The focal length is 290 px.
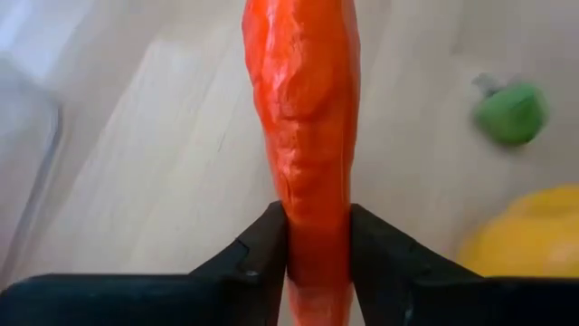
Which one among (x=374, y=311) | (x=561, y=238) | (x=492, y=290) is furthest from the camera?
(x=561, y=238)

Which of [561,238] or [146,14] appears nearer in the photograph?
[561,238]

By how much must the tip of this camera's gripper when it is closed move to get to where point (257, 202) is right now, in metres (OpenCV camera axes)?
(-0.030, 0.001, 0.055)

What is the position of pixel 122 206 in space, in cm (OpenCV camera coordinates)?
(-9.4, 2.3, 16.1)

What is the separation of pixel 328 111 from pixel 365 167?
99 millimetres

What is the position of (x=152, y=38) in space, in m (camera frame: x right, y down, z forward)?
(-0.091, -0.083, 0.190)

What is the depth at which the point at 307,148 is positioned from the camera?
82mm

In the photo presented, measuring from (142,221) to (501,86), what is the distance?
0.775 ft

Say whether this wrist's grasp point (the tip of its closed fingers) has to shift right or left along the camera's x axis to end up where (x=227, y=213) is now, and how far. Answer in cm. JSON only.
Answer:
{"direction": "left", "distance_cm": 4.6}

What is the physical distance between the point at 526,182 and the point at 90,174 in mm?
255

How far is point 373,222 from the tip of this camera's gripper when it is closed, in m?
0.03

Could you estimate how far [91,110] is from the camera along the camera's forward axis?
17.5cm

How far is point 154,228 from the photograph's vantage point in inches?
6.26

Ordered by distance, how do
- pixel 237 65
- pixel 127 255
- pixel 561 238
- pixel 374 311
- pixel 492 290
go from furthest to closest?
pixel 237 65 > pixel 127 255 > pixel 561 238 > pixel 374 311 > pixel 492 290

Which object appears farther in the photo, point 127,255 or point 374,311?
point 127,255

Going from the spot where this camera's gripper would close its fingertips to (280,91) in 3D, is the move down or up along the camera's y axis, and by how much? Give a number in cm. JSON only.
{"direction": "up", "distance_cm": 3.9}

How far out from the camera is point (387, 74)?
189 millimetres

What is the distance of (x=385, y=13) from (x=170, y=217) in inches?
7.59

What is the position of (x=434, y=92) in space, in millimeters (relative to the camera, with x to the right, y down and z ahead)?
(91, -47, 187)

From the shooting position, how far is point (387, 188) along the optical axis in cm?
16.9

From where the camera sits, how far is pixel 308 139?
8.2 cm

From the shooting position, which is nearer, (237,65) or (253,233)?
(253,233)

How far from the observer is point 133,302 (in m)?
0.04

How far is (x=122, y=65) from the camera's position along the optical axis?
7.24 inches

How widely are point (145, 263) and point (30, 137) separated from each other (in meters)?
0.10

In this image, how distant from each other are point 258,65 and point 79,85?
15.6 centimetres

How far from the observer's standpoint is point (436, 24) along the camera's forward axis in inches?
7.90
